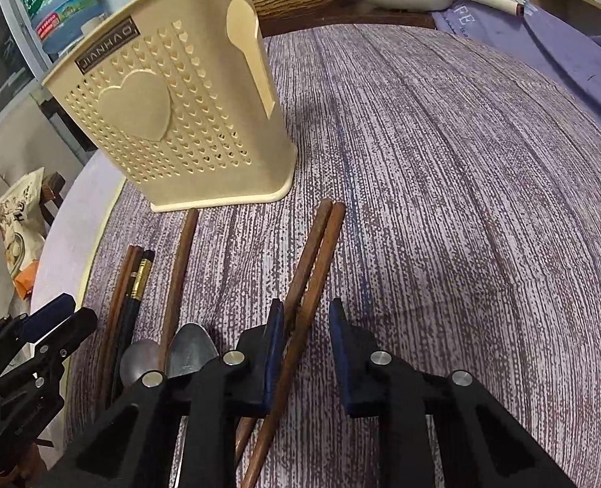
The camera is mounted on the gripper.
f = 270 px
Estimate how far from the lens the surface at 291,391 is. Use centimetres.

It's roughly 12.0 centimetres from the lens.

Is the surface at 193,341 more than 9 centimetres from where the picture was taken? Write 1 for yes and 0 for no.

1

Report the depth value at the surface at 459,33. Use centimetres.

Depth: 39.9 centimetres.

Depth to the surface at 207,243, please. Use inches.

Close to 7.2 inches.

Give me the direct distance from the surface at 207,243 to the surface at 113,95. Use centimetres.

About 11.8 centimetres.

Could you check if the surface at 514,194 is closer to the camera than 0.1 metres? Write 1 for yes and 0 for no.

0

